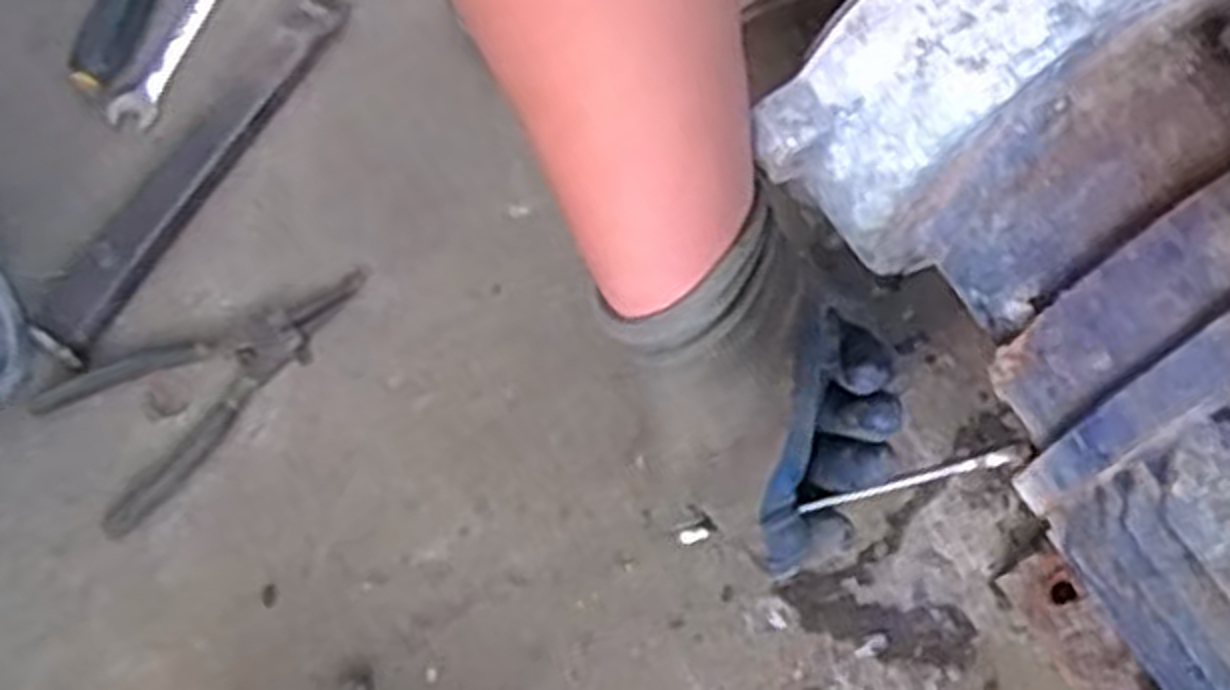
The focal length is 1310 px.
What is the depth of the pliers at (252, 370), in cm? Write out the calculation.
Edges: (364, 270), (107, 536)
Actual size across the line of sight ≈ 16.5 cm
Size in pixels = √((364 − 107)² + (536 − 270)²) = 370 px
Depth = focal length × actual size / size in pixels = 1310 × 16.5 / 370 = 58.4 cm
